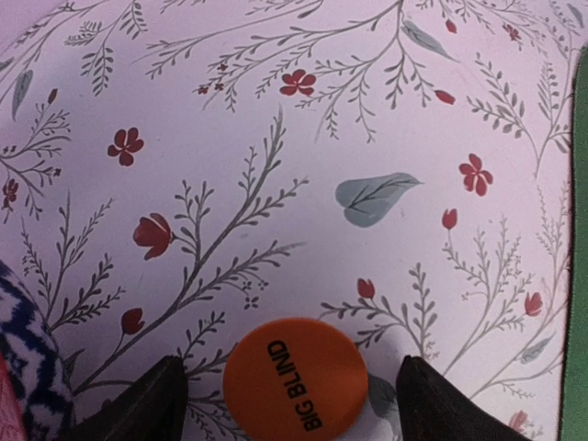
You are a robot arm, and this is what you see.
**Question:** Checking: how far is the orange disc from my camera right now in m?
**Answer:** 0.092 m from the camera.

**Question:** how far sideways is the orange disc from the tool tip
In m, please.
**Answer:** 0.001 m to the right, approximately.

